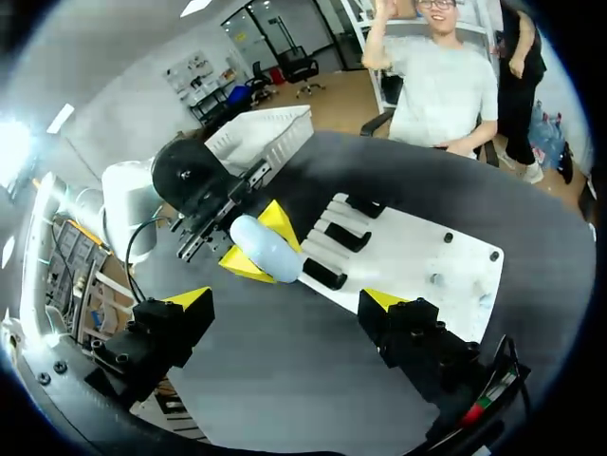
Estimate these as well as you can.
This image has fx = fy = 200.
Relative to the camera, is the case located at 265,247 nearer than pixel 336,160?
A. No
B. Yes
B
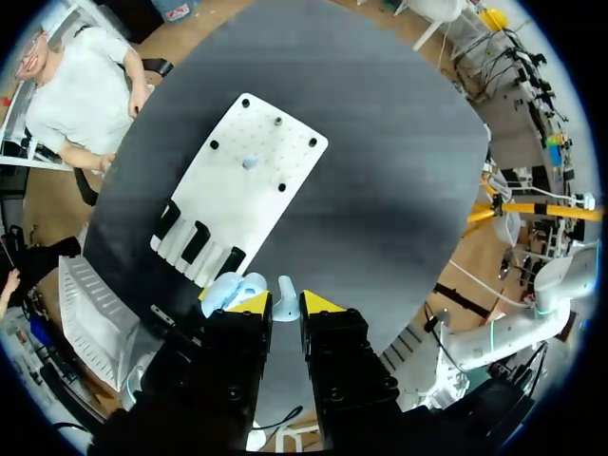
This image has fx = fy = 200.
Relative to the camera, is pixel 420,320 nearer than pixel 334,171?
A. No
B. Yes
A
